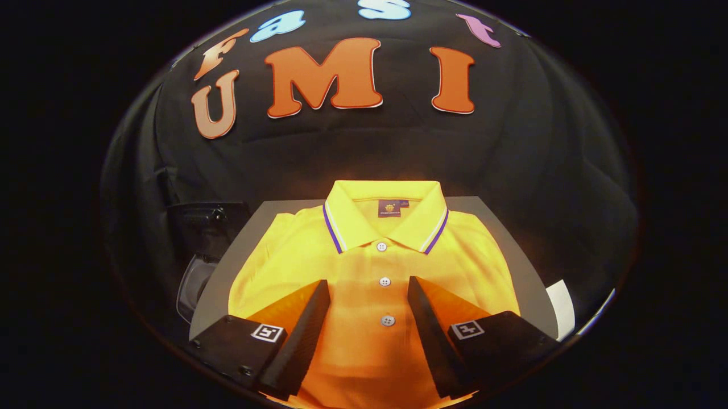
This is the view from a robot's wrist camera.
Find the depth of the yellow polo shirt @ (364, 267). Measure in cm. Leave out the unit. 18
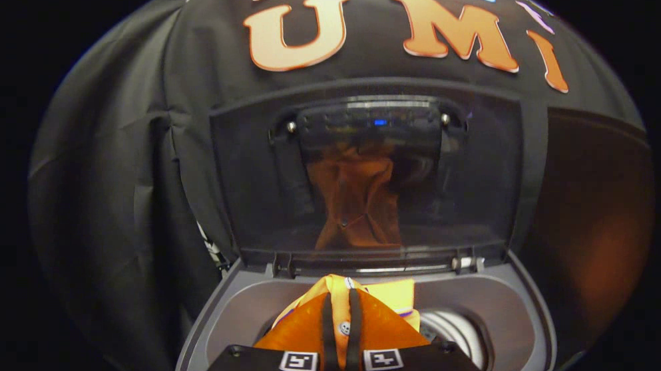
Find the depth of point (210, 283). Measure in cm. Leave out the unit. 67
